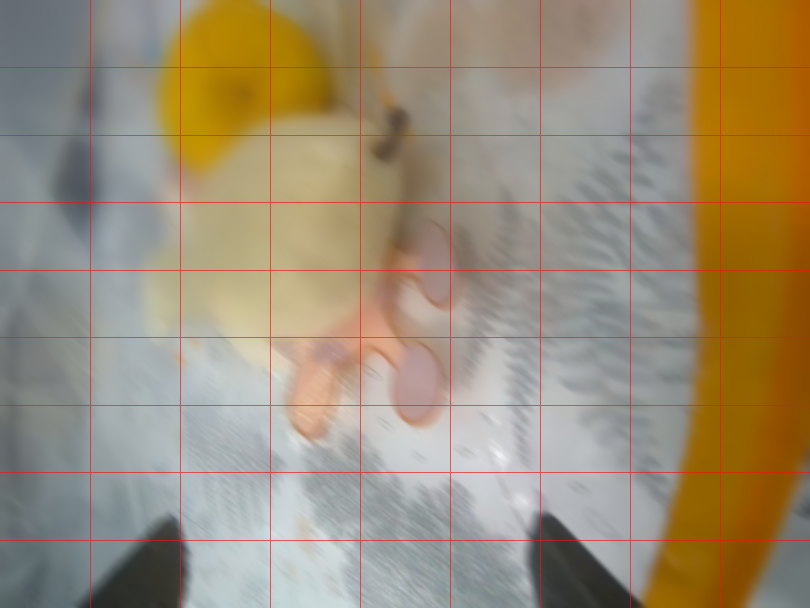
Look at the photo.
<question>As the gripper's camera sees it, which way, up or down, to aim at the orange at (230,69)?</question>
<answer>up</answer>
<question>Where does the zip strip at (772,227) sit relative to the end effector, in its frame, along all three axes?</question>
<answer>right: 8.4 cm / up: 5.7 cm / forward: 2.3 cm</answer>
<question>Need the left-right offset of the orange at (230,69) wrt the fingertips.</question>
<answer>left: 4.9 cm</answer>
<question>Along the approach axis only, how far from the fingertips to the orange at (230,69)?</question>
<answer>~13.1 cm</answer>
